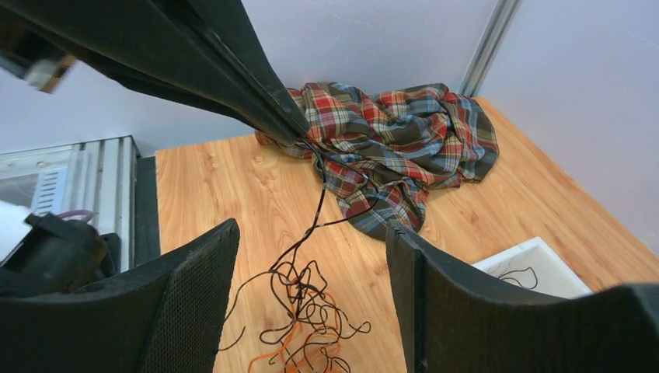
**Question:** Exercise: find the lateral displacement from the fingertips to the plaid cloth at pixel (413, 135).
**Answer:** Roughly 144 mm to the right for the plaid cloth.

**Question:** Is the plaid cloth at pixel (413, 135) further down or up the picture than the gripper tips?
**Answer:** The plaid cloth at pixel (413, 135) is further up in the picture.

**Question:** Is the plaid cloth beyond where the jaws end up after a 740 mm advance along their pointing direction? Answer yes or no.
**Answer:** no

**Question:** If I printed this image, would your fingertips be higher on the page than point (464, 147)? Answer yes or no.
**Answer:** No.

